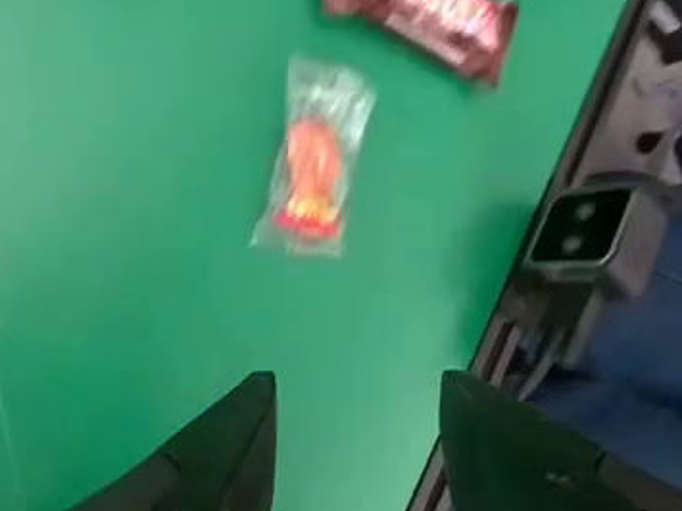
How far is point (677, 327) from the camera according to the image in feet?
1.891

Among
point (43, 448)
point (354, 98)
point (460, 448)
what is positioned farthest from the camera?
point (354, 98)

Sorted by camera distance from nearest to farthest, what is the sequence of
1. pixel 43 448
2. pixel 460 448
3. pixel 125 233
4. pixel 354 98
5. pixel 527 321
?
pixel 460 448
pixel 43 448
pixel 125 233
pixel 354 98
pixel 527 321

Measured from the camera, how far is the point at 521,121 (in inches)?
12.81

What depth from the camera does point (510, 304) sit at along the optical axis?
0.306 m

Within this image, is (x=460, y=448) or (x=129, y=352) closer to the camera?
(x=460, y=448)

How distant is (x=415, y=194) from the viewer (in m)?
0.287

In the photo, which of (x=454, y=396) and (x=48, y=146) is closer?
(x=454, y=396)

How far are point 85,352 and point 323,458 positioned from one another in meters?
0.105

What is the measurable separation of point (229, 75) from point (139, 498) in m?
0.211

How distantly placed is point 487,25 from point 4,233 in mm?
222

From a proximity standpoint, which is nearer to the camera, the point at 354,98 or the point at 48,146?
the point at 48,146

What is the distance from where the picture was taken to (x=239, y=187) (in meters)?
0.243

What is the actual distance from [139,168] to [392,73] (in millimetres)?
125

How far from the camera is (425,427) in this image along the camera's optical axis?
0.914 feet

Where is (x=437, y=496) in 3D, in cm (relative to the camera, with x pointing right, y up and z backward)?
(4.3, -10.8, -27.8)

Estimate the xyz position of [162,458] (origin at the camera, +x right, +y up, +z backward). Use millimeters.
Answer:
(-21, -23, -69)

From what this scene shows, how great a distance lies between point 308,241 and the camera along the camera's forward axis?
25.0 cm

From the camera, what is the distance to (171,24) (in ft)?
0.774

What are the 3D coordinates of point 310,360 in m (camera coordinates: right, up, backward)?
(-0.013, -0.043, -0.252)

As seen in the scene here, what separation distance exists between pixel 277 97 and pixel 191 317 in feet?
0.317

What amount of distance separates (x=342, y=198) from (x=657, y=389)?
470mm

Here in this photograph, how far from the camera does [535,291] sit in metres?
0.302
